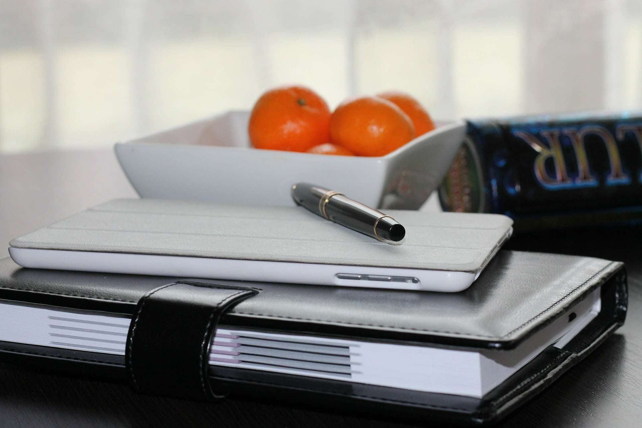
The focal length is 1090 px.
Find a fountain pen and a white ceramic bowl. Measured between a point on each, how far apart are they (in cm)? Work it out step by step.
Fountain pen: pixel (348, 212), depth ≈ 51.6 cm
White ceramic bowl: pixel (275, 173), depth ≈ 61.0 cm
Difference in the image plane ≈ 4.5 cm
Depth difference = 61.0 − 51.6 = 9.4 cm
Distance = √(difference in the image plane² + depth difference²) = √(4.5² + 9.4²) = 10.4 cm
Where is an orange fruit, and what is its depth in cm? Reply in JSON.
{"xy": [370, 126], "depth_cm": 61.4}
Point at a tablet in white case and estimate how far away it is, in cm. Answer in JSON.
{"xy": [263, 245], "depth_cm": 49.2}
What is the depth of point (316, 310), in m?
0.441
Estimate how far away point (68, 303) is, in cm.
46.8
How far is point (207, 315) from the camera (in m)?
0.446
